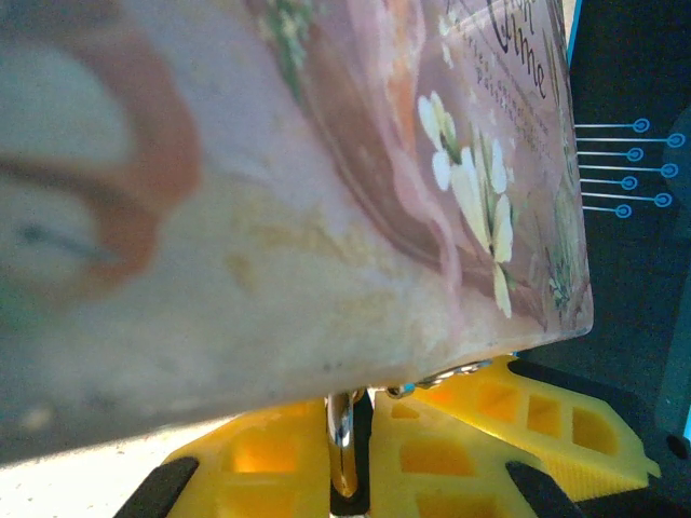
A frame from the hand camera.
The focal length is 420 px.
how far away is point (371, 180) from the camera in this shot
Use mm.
63
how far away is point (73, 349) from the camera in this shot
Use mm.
37
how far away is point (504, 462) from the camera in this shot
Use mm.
62
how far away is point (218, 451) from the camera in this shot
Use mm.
64
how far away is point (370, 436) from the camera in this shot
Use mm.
68
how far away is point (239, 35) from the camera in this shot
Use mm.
48
